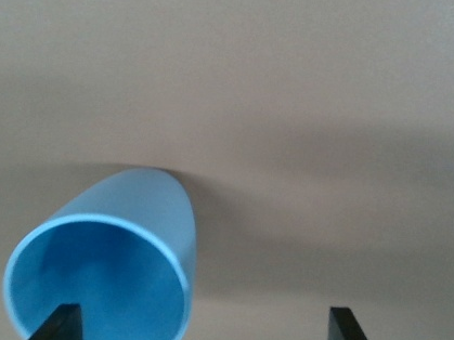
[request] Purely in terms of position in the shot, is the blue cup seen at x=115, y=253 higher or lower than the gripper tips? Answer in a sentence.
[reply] The blue cup seen at x=115, y=253 is higher in the shot.
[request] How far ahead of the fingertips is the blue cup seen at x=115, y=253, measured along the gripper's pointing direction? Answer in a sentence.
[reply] The blue cup seen at x=115, y=253 lies ahead of the gripper tips, along the gripper axis, by 0.093 metres.
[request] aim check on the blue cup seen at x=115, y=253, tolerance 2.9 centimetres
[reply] nope
